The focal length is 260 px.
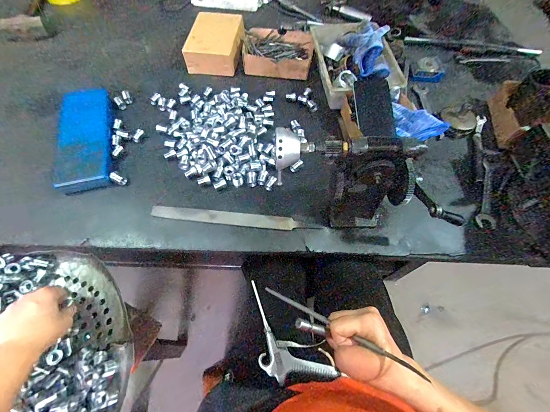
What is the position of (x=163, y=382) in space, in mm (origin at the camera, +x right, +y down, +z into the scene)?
(-354, 561, 833)

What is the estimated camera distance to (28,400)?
0.332m

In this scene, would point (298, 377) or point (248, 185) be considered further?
point (248, 185)

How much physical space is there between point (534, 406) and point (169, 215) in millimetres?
1313

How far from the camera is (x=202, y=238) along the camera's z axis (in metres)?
0.461

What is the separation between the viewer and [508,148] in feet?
1.718

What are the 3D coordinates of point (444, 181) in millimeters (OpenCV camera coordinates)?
(346, -51, 537)

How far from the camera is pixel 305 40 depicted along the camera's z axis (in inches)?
27.26

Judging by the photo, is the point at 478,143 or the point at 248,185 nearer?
the point at 248,185

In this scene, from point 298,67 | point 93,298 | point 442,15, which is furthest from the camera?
point 442,15

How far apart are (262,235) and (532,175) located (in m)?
0.488

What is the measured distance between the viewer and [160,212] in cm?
47.6

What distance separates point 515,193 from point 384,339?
0.426m

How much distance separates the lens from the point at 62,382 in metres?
0.356

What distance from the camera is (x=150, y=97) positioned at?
1.998 feet

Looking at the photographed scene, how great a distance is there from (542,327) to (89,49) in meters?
1.769

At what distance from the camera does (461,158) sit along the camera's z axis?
21.69 inches

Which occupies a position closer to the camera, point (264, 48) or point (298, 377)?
point (298, 377)

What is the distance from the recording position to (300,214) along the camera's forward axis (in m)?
0.471

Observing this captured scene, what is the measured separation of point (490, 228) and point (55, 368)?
74.1 cm

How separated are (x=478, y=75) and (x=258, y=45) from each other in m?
0.624

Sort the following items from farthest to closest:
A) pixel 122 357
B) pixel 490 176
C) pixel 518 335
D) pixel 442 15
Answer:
pixel 518 335 → pixel 442 15 → pixel 490 176 → pixel 122 357

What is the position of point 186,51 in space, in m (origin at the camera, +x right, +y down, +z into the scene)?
(-0.213, -0.373, 0.633)
